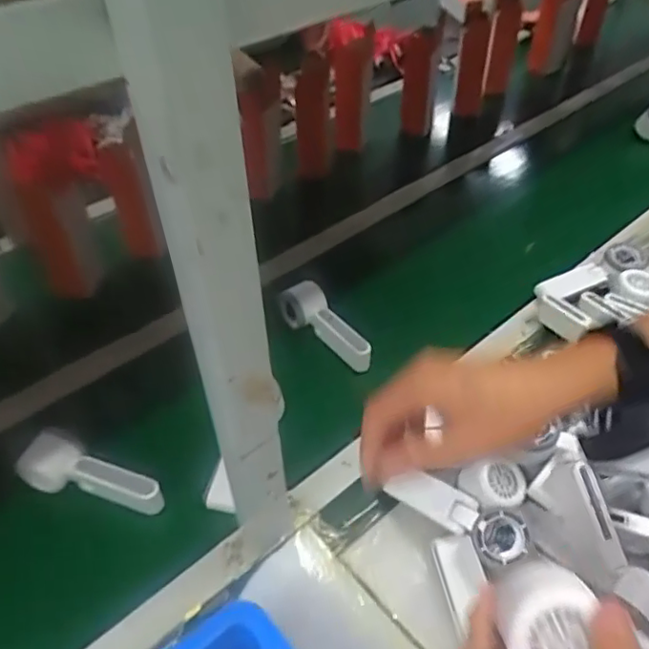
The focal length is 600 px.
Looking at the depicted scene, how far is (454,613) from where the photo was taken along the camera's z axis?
569mm

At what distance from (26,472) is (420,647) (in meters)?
0.447

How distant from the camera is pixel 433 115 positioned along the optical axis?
1.327 metres

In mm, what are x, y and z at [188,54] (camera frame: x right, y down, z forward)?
(-86, -170, 377)

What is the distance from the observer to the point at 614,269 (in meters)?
0.875

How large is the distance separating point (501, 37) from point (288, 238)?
660 mm

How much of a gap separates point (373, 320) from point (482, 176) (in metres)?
0.401

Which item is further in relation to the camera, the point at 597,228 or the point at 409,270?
the point at 597,228

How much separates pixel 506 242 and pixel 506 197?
0.133 m

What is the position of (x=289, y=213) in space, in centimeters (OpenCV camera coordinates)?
(-6.7, -21.2, 114.1)

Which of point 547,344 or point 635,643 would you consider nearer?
point 635,643

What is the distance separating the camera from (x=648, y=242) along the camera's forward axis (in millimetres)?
996

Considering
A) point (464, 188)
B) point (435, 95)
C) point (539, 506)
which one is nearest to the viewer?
point (539, 506)

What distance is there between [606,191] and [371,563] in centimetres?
96.7

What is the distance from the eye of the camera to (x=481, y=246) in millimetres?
1138

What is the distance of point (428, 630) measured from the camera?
1.828ft

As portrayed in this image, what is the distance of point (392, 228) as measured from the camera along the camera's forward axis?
3.520 ft

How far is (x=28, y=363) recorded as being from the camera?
0.916m

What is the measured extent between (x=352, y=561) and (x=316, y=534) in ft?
0.151

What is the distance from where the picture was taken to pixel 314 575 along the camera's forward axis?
1.962ft

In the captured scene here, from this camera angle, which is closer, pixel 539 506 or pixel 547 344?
pixel 539 506

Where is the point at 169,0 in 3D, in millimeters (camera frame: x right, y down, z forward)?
(-75, -157, 290)

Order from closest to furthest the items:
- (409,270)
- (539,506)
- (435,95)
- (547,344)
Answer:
1. (539,506)
2. (547,344)
3. (409,270)
4. (435,95)
